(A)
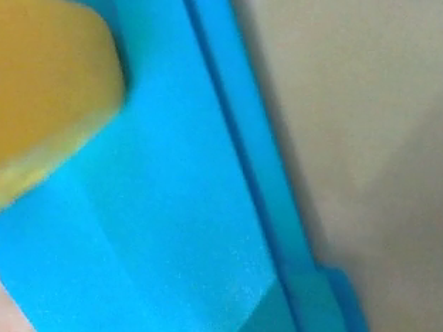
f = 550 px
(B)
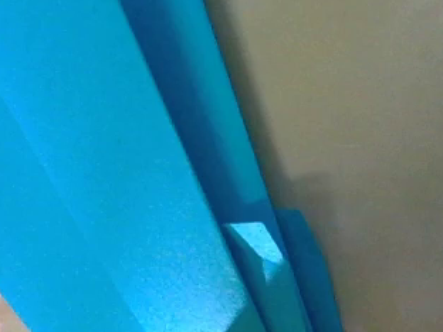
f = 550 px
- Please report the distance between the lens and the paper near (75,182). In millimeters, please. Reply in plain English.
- Looks like 97 millimeters.
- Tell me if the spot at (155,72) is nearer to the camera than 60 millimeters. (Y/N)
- N
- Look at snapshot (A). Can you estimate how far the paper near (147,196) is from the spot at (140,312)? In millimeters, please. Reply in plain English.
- That's roughly 24 millimeters.
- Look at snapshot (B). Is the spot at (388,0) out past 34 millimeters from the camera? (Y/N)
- Y
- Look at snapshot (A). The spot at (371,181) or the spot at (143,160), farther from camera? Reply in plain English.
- The spot at (143,160) is deeper.
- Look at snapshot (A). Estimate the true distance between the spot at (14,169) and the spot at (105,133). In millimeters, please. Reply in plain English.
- Straight line: 24 millimeters.
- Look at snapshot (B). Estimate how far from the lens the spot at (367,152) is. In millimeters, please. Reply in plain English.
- Depth: 66 millimeters.
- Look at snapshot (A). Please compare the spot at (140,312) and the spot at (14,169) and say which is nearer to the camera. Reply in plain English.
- The spot at (14,169) is closer to the camera.
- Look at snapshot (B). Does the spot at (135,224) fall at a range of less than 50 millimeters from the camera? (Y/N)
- N
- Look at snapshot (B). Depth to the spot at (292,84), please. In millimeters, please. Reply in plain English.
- Roughly 71 millimeters from the viewpoint.
